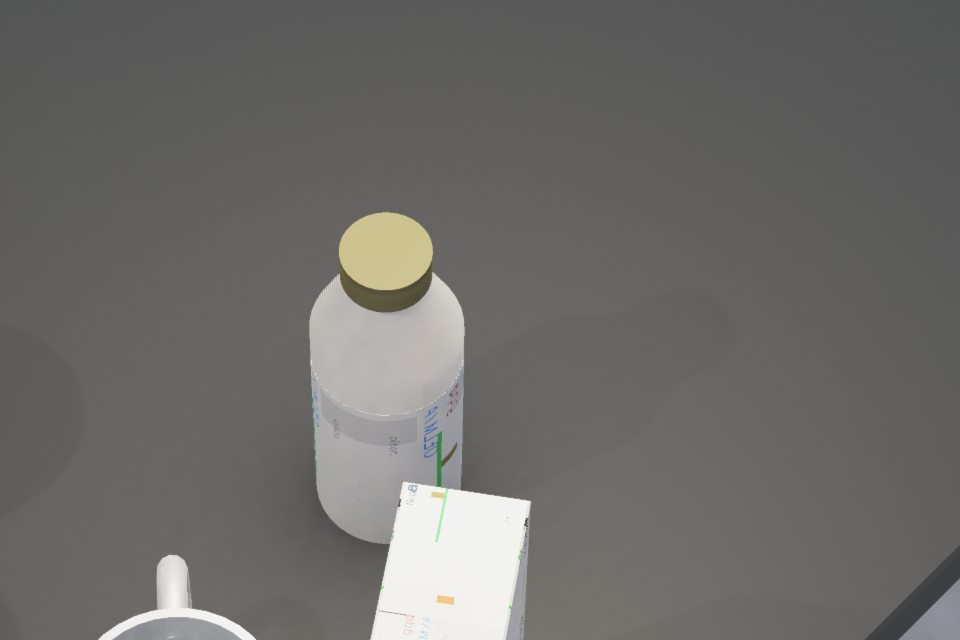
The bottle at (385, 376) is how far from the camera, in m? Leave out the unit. 1.13
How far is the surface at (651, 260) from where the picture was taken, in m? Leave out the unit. 1.28
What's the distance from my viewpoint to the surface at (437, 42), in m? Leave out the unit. 1.34
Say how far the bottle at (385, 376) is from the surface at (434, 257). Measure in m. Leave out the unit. 0.16
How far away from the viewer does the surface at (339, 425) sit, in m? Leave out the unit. 1.16
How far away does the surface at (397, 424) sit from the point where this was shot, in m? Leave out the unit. 1.15
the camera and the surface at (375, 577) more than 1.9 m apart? No
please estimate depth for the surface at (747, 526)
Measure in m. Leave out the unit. 1.22
